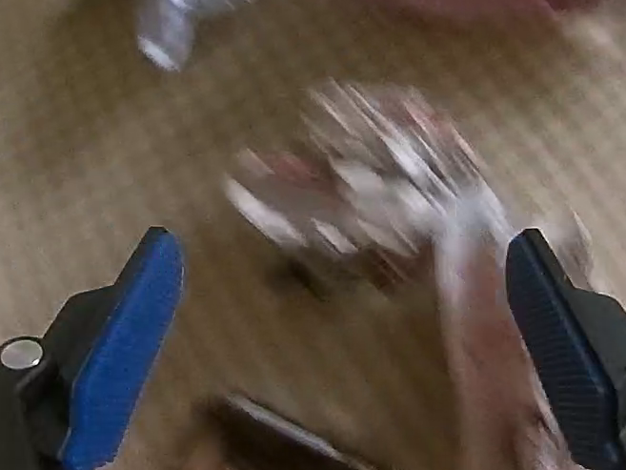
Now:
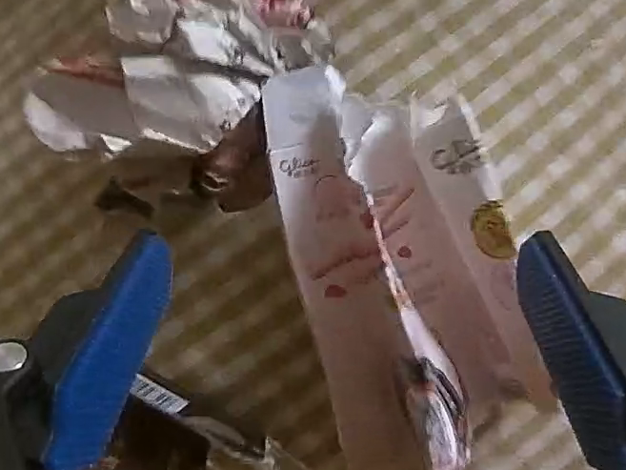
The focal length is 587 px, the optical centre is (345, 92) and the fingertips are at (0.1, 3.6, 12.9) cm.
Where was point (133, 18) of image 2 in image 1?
[341, 134]
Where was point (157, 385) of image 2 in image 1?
[307, 432]
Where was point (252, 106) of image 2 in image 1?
[438, 217]
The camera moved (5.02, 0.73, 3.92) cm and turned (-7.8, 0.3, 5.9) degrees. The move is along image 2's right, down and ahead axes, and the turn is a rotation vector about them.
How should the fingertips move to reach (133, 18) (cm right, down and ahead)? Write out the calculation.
Same point in image 1: (341, 134)
Lens distortion: small
Without the rotation = (341, 134) rotated by (7.8, -0.3, -5.9) degrees = (338, 54)
Parallax in x = 338 − 133 = 205 px
Pixels from centre = 338 − 345 = -7 px
Depth = (focal length × move right − pixels from centre × move ahead) / parallax = (587 × 5.02 − (-7) × 3.92) / 205 = (2946.74 − (-27.44)) / 205 = 2974.18 / 205 = 14.5 cm
Right of the camera ≈ -5.5 cm
Down from the camera ≈ -1.9 cm
Offset = (right, down, depth) − fingertips = (-5.5, -1.9, 14.5) − (0.1, 3.6, 12.9) = (-5.6, -5.5, 1.6) cm
Between the fingers? no
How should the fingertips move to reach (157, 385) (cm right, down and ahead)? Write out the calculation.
Same point in image 1: (307, 432)
Lens distortion: too large to triangulate
Depth by eye ≈ 14.6 cm
Right of the camera ≈ -5.3 cm
Down from the camera ≈ 8.3 cm
Offset = (right, down, depth) − fingertips = (-5.3, 8.3, 14.6) − (0.1, 3.6, 12.9) = (-5.4, 4.7, 1.7) cm
Between the fingers? no
